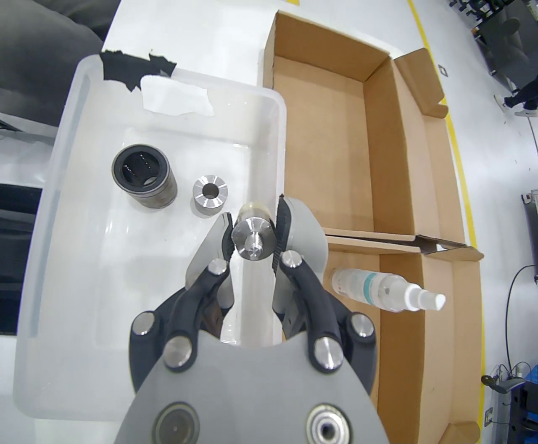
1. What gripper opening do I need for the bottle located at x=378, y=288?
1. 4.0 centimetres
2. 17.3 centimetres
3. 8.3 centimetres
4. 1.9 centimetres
1
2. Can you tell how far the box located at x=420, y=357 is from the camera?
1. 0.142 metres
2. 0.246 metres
2
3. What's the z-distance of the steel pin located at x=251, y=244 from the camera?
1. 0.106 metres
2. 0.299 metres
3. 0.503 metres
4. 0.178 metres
1
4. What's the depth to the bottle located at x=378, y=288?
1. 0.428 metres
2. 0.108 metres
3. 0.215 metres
3
